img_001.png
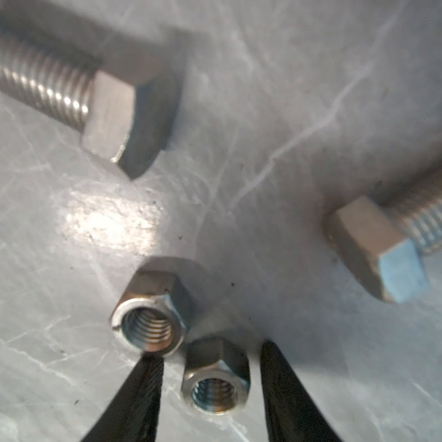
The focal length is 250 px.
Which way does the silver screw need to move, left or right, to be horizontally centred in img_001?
left

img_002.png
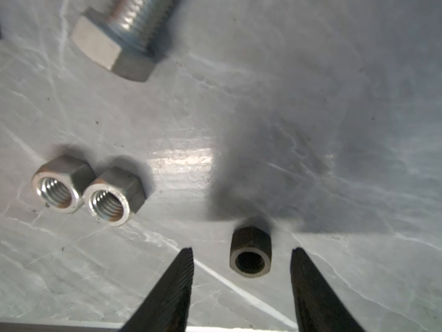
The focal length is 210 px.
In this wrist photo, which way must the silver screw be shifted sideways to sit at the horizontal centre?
right

